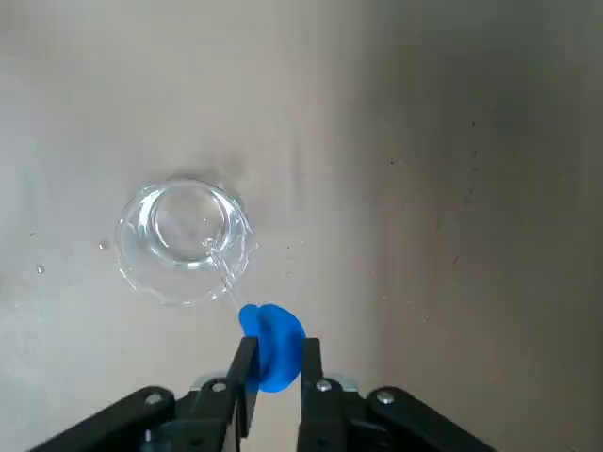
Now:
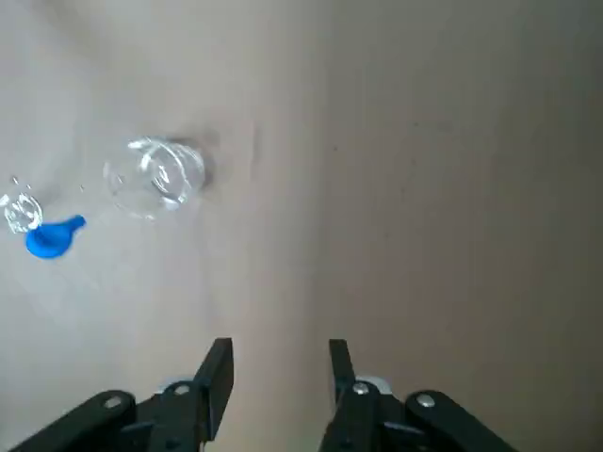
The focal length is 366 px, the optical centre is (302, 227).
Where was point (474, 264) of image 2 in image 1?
[541, 269]
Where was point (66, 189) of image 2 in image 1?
[16, 276]
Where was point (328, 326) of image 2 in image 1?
[403, 380]
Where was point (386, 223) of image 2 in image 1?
[454, 242]
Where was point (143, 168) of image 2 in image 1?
[144, 224]
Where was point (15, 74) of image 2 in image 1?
out of view
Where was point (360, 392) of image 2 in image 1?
on the gripper
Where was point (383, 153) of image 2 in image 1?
[443, 159]
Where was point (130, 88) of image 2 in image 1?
[108, 110]
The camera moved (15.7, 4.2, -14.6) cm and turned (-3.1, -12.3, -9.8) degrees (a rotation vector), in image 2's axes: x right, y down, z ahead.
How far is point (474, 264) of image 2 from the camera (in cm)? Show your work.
In image 1: (541, 269)
Lens distortion: small
Without the rotation = (541, 269) rotated by (3.1, 12.3, 9.8) degrees = (658, 310)
Shift in x = 658 - 474 = 184 px
Pixels from centre = 658 - 302 = 356 px
Depth = (focal length * move right - pixels from centre * move ahead) / shift = (366 * 15.7 - 356 * (-14.6)) / 184 = (5746.2 - (-5197.6)) / 184 = 10943.8 / 184 = 59.5 cm
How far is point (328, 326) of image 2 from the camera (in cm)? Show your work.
In image 1: (403, 380)
Lens distortion: small
Without the rotation = (403, 380) rotated by (3.1, 12.3, 9.8) degrees = (462, 391)
Shift in x = 462 - 328 = 134 px
Pixels from centre = 462 - 302 = 160 px
Depth = (focal length * move right - pixels from centre * move ahead) / shift = (366 * 15.7 - 160 * (-14.6)) / 134 = (5746.2 - (-2336)) / 134 = 8082.2 / 134 = 60.3 cm
